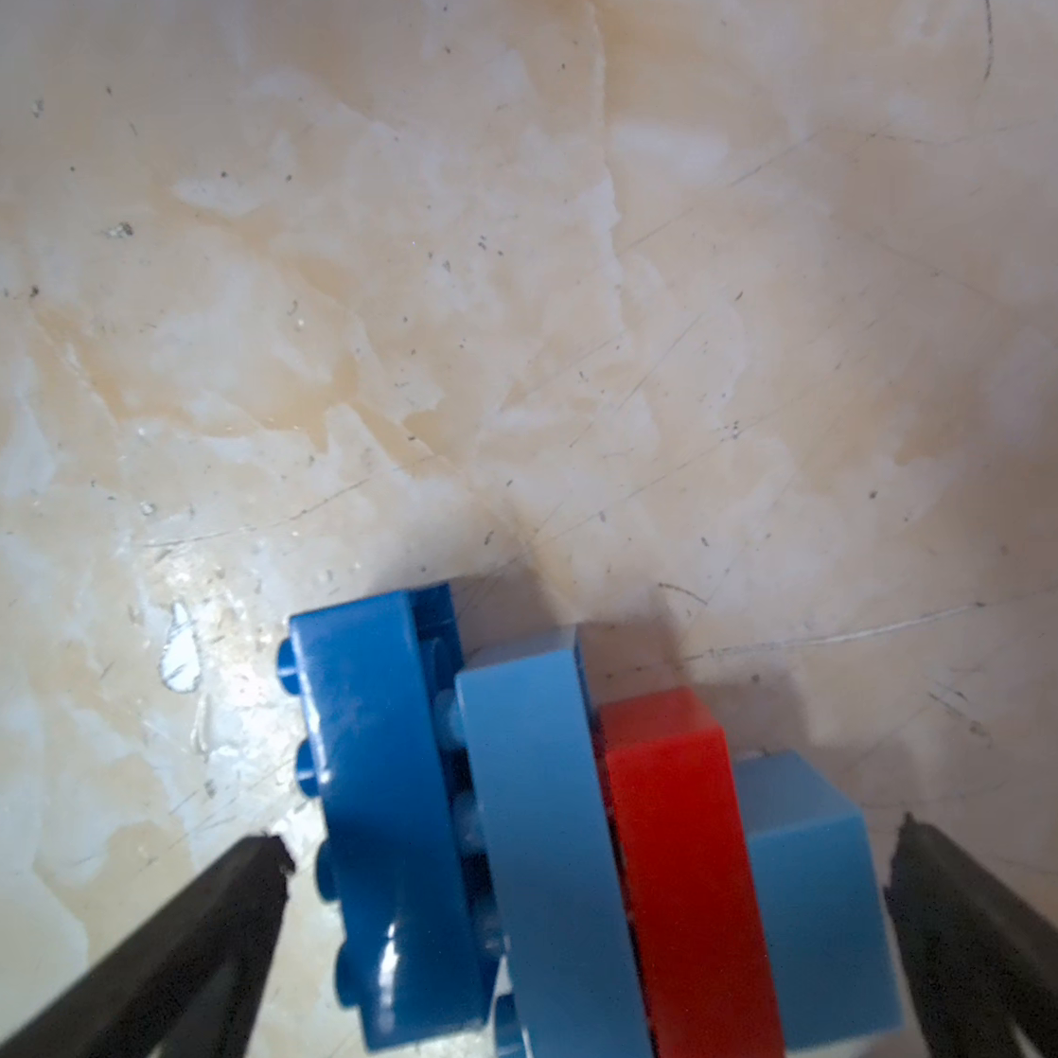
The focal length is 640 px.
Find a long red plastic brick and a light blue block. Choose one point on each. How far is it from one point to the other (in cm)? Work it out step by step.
Long red plastic brick: pixel (691, 895), depth ~ 9.8 cm
Light blue block: pixel (804, 824), depth ~ 10.1 cm
Difference across the image ~ 2.1 cm
Depth difference = 10.1 - 9.8 = 0.3 cm
Distance = sqrt(difference across the image**2 + depth difference**2) = sqrt(2.1**2 + 0.3**2) = 2.1 cm
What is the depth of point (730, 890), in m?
0.099
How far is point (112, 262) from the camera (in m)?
0.136
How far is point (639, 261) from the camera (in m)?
0.137
